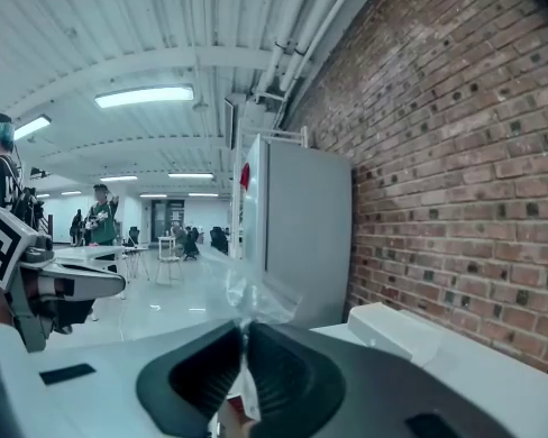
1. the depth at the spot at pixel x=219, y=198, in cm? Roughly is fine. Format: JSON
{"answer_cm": 402}
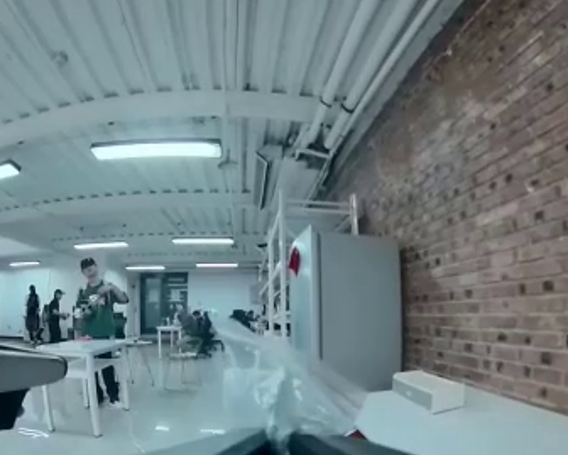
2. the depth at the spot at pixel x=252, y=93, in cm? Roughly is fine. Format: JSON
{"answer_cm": 224}
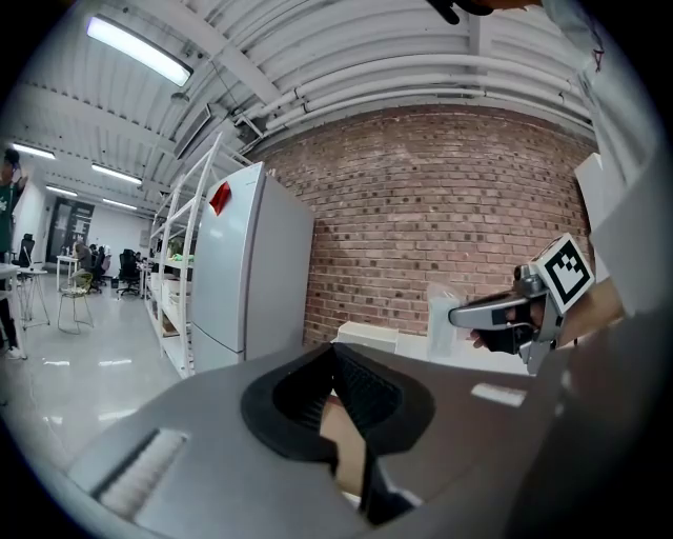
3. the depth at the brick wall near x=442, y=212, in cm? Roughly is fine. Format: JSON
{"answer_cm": 83}
